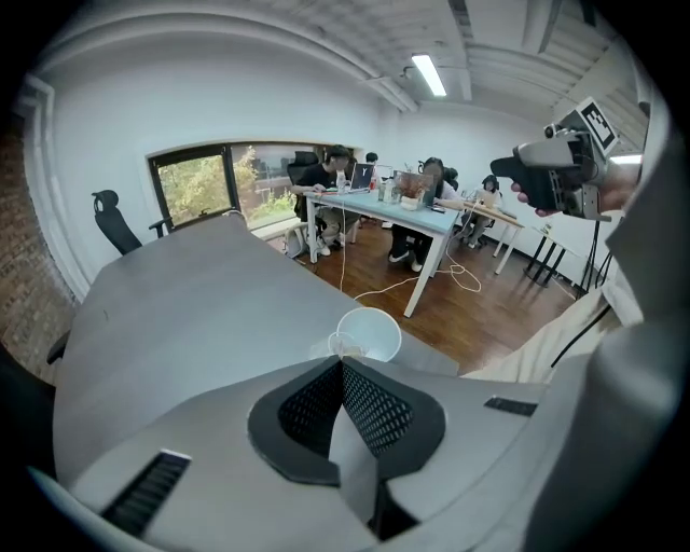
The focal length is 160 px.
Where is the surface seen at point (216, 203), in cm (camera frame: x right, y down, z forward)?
(-153.2, -85.7, 161.9)

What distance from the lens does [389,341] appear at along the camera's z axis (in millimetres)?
163

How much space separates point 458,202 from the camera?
1.14m

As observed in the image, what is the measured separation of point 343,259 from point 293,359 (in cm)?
161.6

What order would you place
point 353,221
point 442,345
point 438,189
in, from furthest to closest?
1. point 353,221
2. point 438,189
3. point 442,345

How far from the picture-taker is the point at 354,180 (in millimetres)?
1284

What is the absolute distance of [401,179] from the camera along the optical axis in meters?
0.92

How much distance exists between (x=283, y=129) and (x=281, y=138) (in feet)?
0.40

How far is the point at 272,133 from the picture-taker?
1610 millimetres

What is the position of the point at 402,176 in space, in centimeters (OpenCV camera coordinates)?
(41.2, -64.6, 95.3)

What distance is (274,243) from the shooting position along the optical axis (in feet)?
6.77

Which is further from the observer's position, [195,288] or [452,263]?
[452,263]

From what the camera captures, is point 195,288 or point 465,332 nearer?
point 195,288

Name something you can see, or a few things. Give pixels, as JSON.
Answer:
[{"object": "cup", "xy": [340, 345]}]

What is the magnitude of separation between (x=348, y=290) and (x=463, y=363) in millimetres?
1050

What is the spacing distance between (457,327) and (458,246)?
1.79 metres

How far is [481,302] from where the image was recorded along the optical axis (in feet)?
4.28

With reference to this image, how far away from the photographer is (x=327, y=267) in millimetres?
1680
